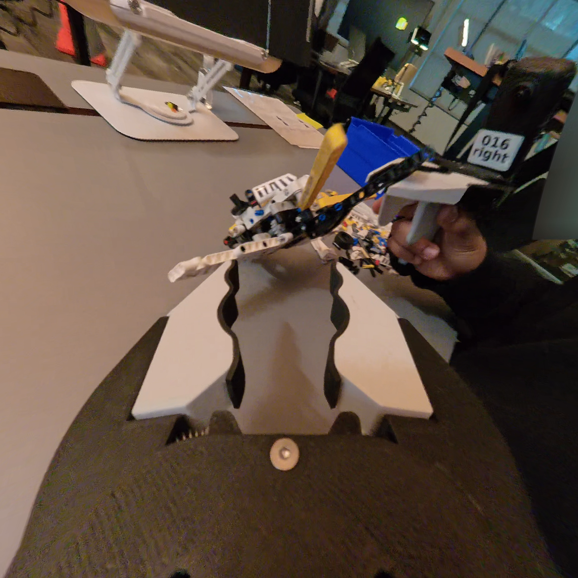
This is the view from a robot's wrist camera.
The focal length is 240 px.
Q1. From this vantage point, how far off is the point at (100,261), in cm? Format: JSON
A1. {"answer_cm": 21.8}

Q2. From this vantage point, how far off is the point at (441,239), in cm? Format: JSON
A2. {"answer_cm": 26.4}

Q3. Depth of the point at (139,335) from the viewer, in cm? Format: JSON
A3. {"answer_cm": 19.3}

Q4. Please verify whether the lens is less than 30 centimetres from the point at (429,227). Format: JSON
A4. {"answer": true}

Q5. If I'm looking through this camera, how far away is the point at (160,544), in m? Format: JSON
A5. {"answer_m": 0.039}

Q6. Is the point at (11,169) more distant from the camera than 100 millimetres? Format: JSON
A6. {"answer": true}

